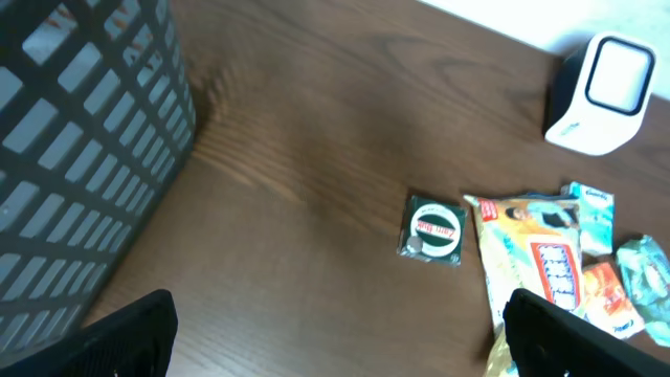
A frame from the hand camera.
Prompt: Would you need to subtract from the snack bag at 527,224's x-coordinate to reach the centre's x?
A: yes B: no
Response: A

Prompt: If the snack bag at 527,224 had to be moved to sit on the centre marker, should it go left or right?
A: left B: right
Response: A

